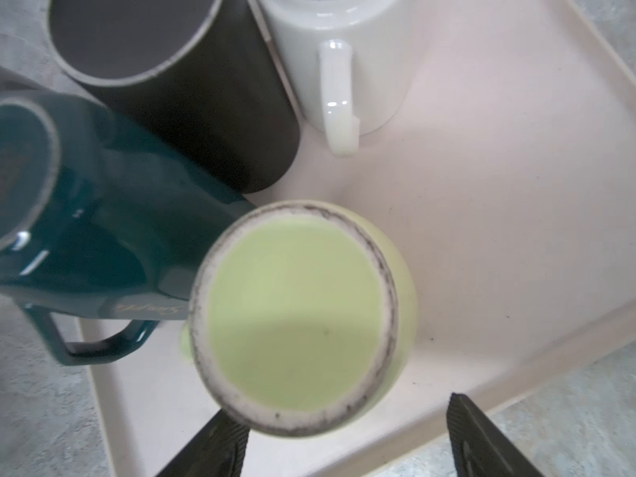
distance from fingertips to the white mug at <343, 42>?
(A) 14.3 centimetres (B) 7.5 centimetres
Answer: A
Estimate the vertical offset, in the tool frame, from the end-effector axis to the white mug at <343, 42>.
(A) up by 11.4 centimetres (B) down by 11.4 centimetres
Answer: A
